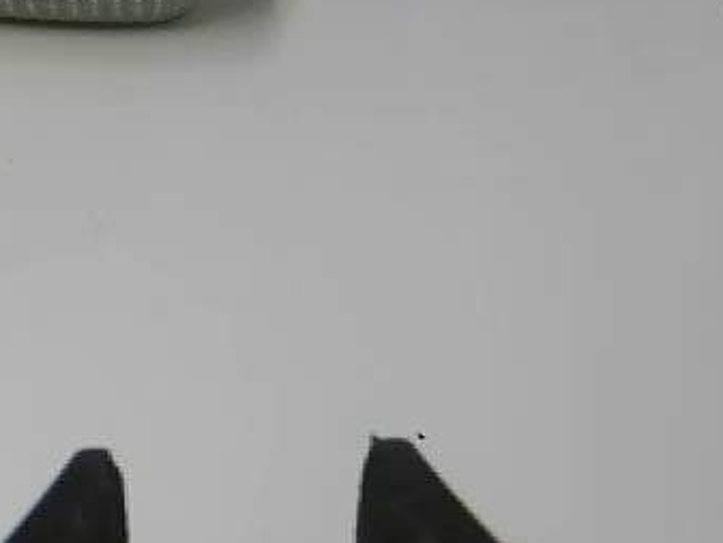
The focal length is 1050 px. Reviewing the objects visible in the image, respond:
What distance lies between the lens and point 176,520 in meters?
0.351

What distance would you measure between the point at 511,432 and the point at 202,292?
0.427 ft

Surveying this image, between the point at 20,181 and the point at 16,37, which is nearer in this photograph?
the point at 20,181

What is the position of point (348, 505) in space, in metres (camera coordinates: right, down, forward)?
(-0.004, 0.081, 0.363)

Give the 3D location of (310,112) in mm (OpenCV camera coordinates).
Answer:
(-24, -73, 489)

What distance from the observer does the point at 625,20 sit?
0.558 meters

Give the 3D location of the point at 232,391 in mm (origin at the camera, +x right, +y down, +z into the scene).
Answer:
(-48, 45, 386)

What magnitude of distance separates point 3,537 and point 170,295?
0.380 ft

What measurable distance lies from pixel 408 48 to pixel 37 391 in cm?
25.7

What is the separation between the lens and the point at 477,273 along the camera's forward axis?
1.434 feet

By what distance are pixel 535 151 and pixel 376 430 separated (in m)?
0.170

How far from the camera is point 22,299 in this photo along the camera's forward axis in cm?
40.2

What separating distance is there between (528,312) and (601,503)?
84 millimetres

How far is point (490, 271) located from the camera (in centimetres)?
43.9

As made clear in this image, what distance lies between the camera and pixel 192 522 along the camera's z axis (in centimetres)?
35.1

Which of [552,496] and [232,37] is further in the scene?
[232,37]

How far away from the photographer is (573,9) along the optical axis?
0.559 m

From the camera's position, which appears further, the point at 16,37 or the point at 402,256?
the point at 16,37

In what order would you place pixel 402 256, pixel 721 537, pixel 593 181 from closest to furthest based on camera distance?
pixel 721 537 < pixel 402 256 < pixel 593 181

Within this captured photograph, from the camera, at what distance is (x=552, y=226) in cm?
45.9

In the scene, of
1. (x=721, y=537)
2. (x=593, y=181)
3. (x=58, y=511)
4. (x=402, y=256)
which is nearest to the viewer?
(x=58, y=511)

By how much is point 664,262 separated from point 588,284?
0.119 ft

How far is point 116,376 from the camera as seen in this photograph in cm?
38.4
